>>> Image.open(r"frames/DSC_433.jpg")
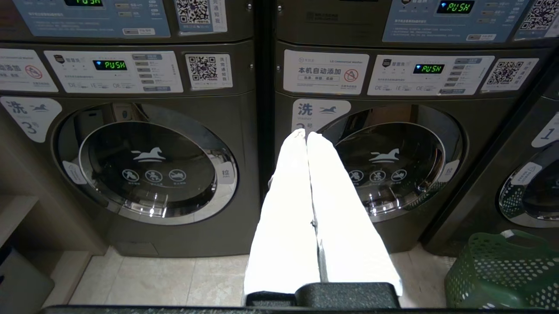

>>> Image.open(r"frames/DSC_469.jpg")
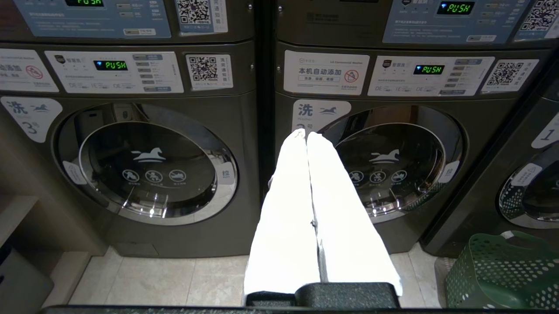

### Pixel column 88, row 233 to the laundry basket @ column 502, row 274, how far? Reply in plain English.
171.9 centimetres or so.

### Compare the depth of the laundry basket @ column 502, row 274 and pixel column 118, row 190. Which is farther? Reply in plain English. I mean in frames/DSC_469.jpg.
The laundry basket @ column 502, row 274, I'd say.

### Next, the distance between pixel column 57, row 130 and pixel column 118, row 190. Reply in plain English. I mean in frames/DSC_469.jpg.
Around 27.8 centimetres.

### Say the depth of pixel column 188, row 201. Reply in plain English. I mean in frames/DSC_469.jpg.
Its depth is about 102.3 centimetres.

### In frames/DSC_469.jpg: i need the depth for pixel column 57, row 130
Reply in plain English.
Depth: 77.3 centimetres.

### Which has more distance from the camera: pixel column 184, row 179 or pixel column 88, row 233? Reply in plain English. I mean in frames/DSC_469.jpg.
Pixel column 88, row 233 lies farther out.

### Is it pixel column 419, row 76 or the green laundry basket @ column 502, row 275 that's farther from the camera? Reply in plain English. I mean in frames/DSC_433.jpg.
The green laundry basket @ column 502, row 275 is more distant.

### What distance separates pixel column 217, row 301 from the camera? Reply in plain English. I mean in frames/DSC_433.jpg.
Roughly 117.3 centimetres from the viewpoint.

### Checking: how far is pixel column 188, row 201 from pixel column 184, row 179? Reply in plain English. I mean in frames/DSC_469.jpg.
It's about 11.5 centimetres.

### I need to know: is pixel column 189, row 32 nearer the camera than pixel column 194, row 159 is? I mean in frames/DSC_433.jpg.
Yes.

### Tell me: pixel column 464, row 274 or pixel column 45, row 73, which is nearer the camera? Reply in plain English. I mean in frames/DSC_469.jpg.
Going with pixel column 45, row 73.

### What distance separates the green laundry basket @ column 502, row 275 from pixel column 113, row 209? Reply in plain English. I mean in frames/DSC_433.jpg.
It comes to 155.6 centimetres.

